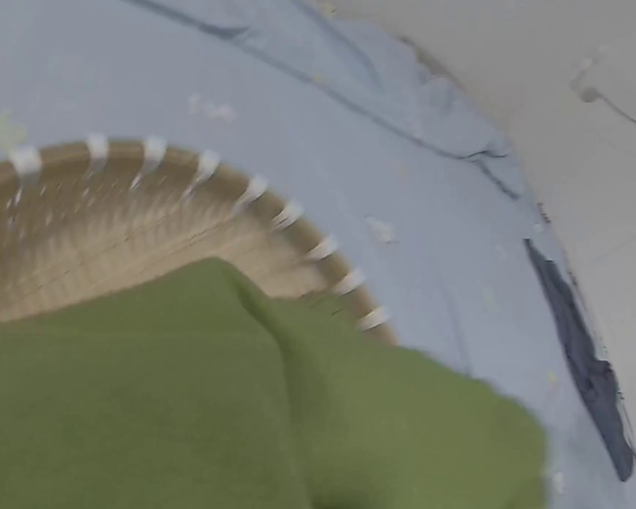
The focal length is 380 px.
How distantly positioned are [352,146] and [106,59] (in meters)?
0.33

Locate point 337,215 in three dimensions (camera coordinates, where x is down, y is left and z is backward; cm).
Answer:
(-4.1, -2.1, -39.6)

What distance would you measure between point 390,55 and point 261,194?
75.3 cm

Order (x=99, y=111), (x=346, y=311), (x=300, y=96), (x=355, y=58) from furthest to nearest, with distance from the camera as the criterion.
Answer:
1. (x=355, y=58)
2. (x=300, y=96)
3. (x=99, y=111)
4. (x=346, y=311)

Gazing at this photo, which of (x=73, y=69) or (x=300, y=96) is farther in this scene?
(x=300, y=96)

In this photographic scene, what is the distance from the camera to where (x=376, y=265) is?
394 millimetres

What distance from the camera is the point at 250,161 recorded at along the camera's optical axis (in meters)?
0.35

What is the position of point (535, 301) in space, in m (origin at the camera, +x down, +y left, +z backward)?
(0.092, -0.453, -0.751)

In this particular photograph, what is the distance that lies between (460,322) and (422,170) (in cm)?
30.3

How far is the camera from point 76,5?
315 mm

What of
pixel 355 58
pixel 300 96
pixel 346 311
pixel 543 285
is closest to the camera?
pixel 346 311

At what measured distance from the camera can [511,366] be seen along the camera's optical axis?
1.681 feet

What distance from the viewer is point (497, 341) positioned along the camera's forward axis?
51.4 cm

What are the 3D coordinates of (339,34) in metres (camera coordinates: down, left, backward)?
(-0.387, -0.052, -0.625)

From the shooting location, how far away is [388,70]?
71.3 centimetres

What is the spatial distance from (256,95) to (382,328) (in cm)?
33.2

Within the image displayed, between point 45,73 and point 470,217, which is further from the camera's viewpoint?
point 470,217

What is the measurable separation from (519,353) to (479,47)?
5.893 ft

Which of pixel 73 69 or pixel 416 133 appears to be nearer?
pixel 73 69

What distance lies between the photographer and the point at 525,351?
57.7 cm

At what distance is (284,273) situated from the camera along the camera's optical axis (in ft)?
0.69

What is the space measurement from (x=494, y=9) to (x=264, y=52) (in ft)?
5.56

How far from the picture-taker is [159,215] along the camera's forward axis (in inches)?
6.60
